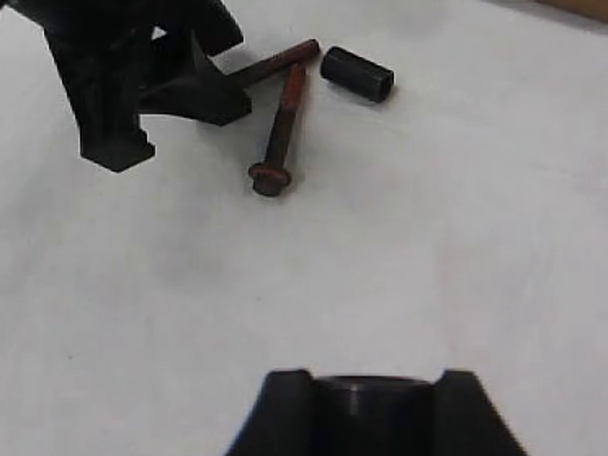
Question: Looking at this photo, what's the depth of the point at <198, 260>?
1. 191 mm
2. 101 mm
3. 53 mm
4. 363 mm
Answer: 4. 363 mm

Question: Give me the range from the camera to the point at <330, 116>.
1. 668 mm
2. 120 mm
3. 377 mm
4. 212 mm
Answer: 3. 377 mm

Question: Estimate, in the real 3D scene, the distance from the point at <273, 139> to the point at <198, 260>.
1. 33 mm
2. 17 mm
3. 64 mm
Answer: 3. 64 mm

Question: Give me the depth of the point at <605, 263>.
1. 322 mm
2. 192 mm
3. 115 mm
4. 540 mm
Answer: 1. 322 mm

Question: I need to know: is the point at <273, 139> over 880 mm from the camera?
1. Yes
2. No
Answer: 2. No

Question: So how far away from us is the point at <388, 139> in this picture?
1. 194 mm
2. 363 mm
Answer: 2. 363 mm

